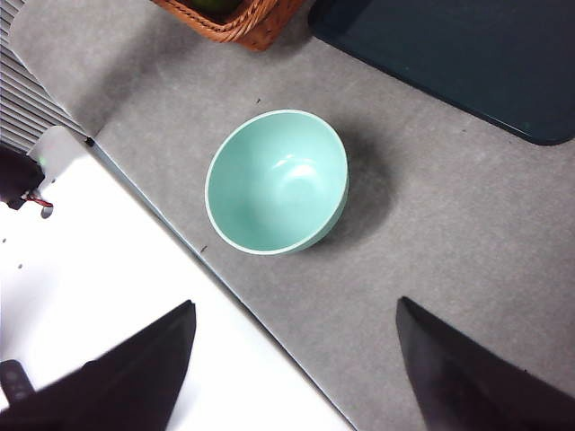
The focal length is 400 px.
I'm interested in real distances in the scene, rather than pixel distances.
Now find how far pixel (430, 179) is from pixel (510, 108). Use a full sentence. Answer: The segment joining pixel (510, 108) and pixel (430, 179) has a length of 7.9 cm.
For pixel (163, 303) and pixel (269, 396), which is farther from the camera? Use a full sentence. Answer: For pixel (163, 303) versus pixel (269, 396), the deeper object is pixel (163, 303).
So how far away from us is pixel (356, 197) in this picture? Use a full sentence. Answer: The z-distance from the camera to pixel (356, 197) is 34.5 cm.
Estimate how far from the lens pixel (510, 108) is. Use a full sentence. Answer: The camera is separated from pixel (510, 108) by 31.3 cm.
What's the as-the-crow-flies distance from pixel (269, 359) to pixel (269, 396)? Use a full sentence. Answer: Measured point to point, pixel (269, 359) and pixel (269, 396) are 2.7 cm apart.
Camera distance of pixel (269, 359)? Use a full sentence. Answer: The camera sees pixel (269, 359) at a depth of 33.1 cm.
